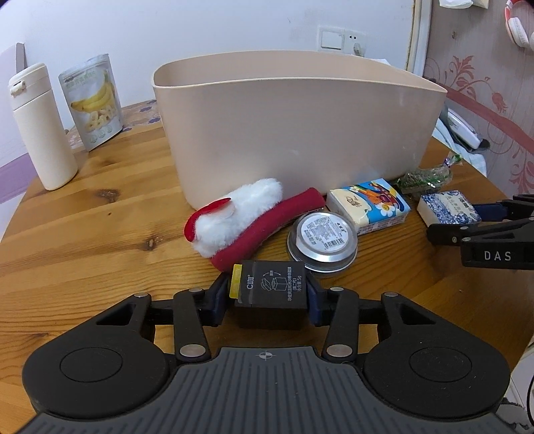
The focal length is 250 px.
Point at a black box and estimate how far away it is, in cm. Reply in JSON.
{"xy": [271, 300], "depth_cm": 11.9}
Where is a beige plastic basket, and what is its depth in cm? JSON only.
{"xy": [323, 121], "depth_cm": 16.1}
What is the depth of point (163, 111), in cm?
14.6
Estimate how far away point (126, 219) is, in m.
0.21
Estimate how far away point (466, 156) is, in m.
0.47
